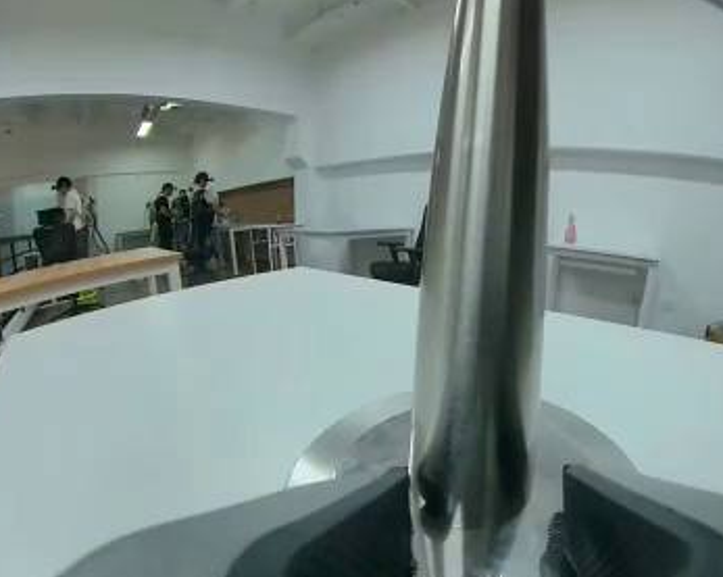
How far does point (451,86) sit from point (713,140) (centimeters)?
250.0 cm
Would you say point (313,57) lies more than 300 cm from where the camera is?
yep
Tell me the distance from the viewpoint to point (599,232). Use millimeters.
1835 mm
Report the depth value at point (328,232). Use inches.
108.0 in
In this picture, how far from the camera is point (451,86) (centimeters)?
7.8 cm
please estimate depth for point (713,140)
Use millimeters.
1064 mm
